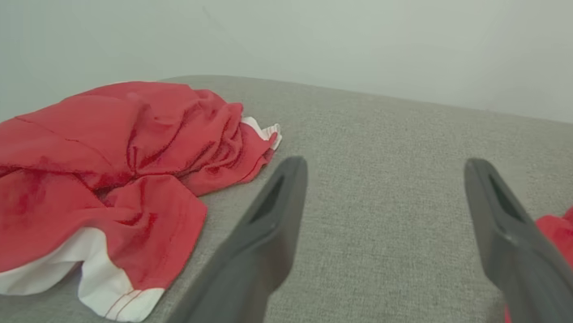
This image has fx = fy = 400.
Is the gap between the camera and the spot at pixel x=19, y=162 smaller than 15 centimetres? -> No
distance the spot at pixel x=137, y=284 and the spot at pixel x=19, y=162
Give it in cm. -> 10.0
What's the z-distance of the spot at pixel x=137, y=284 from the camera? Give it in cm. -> 22.9
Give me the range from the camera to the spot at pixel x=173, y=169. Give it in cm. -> 28.9
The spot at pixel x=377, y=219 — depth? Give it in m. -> 0.262
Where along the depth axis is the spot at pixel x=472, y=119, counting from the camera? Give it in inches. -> 15.2
